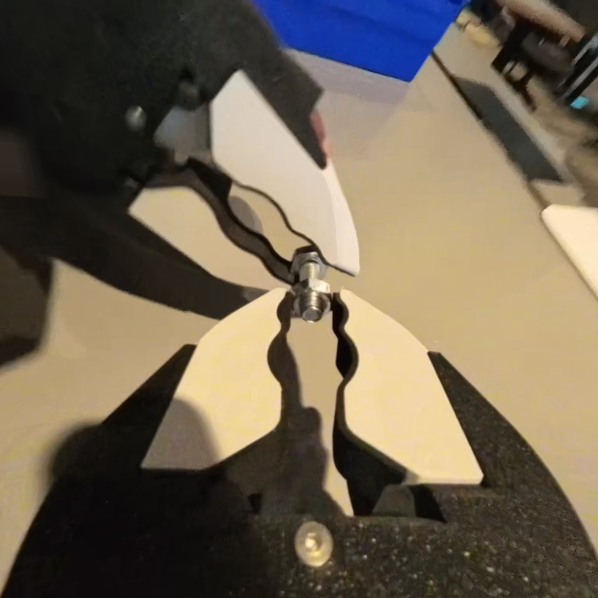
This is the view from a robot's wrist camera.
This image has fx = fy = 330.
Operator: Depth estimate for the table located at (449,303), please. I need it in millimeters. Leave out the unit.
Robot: 265
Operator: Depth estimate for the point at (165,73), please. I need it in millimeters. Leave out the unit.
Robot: 102
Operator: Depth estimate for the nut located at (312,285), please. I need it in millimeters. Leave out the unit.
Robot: 132
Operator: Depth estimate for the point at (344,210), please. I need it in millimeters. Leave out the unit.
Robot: 134
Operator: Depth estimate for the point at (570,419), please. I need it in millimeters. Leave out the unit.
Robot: 234
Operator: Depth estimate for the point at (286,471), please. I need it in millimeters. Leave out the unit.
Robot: 164
